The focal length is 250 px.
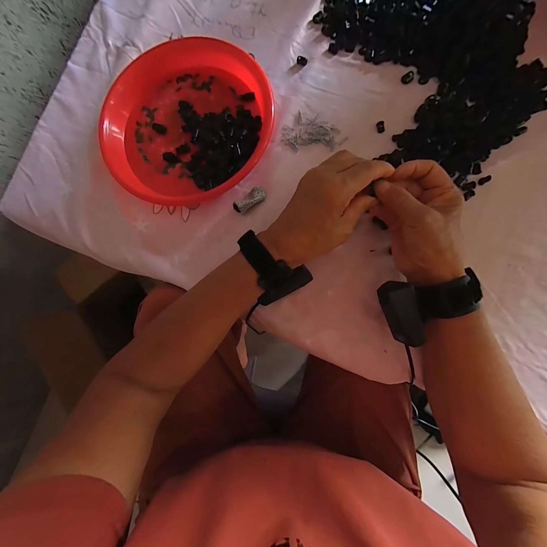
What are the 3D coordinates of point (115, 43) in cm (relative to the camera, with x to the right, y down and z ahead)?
(-26.3, -38.2, 40.8)

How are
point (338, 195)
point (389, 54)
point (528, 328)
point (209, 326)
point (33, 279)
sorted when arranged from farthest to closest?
point (33, 279) → point (389, 54) → point (528, 328) → point (209, 326) → point (338, 195)

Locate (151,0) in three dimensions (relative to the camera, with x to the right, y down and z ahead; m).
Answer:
(-0.202, -0.453, 0.407)

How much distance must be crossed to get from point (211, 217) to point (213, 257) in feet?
0.196

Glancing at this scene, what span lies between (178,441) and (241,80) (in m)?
0.534

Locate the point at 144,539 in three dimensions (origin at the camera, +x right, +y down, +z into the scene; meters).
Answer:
(-0.084, 0.173, 0.160)

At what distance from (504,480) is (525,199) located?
31.3cm

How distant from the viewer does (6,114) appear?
0.511 metres

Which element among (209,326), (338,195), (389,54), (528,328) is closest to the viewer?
(338,195)

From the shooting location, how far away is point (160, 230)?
363 mm

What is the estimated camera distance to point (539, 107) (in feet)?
1.053

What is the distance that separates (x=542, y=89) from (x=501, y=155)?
104 mm

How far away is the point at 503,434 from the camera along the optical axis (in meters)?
0.230

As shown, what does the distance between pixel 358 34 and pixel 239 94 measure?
192 millimetres

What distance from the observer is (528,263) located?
30.2 cm

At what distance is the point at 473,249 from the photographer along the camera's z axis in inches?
12.31

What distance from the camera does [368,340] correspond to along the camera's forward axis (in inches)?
12.33

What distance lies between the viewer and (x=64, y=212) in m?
0.372

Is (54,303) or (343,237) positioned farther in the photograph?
(54,303)

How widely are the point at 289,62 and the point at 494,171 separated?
1.069 ft

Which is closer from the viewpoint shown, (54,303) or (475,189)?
(475,189)

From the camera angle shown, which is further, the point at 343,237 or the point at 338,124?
the point at 338,124

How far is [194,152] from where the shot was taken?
0.365 meters
